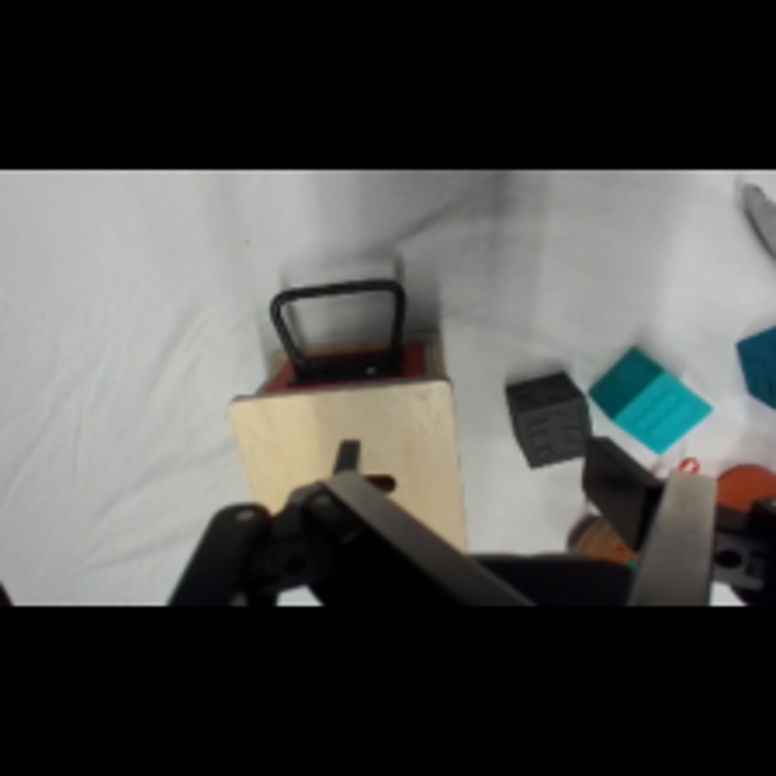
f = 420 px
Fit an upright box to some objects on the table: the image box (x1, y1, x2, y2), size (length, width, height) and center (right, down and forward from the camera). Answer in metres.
- teal cube: [589, 350, 714, 454], [0.065, 0.056, 0.052], [0.220, 0.009, 0.362] m
- black cube: [506, 374, 592, 468], [0.061, 0.061, 0.053], [0.138, 0.025, 0.371] m

